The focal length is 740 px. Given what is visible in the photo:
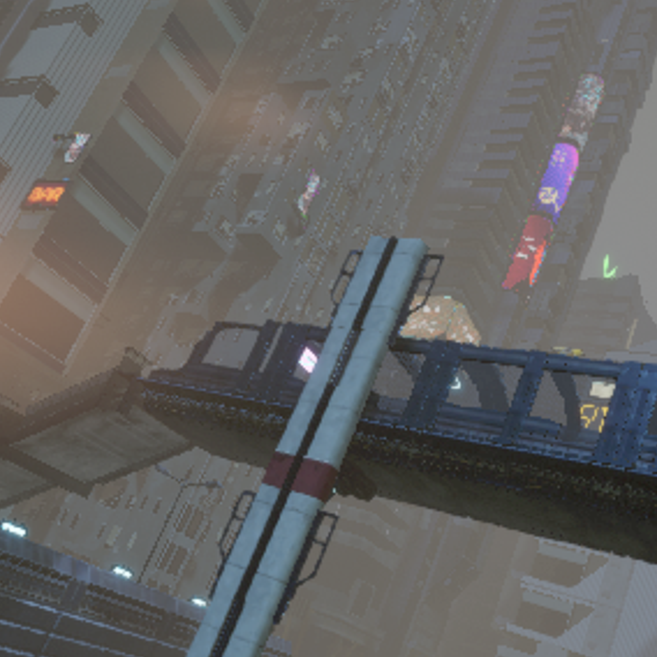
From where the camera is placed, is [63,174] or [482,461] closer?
[482,461]

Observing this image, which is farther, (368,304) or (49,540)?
(49,540)

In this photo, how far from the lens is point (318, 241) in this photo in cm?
6442

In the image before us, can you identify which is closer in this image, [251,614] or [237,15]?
[251,614]

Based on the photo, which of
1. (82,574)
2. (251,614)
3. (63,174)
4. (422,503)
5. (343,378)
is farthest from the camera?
(63,174)

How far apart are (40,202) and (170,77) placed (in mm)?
13085

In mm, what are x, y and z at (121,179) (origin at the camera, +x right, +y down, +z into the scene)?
(-13211, -9082, 52412)

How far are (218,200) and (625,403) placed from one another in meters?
51.8

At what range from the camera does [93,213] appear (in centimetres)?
5084

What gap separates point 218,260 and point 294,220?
312 inches

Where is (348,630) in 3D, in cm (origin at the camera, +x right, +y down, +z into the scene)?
(204, 3132, 7226)

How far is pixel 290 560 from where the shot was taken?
20.2 metres

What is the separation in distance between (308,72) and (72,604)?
5523 centimetres

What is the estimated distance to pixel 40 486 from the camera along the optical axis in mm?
36056

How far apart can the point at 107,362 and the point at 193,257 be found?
11847mm

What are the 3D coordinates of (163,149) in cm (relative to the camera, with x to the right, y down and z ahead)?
(-1099, -1156, 5504)

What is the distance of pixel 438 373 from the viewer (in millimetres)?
22659

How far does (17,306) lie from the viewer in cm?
4688

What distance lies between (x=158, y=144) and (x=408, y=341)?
35.9m

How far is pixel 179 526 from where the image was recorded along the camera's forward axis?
177 feet

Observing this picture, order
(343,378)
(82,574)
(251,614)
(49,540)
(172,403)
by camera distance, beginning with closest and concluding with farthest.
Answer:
(251,614), (343,378), (172,403), (82,574), (49,540)

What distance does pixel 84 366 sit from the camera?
224ft

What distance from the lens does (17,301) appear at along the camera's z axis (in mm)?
46893
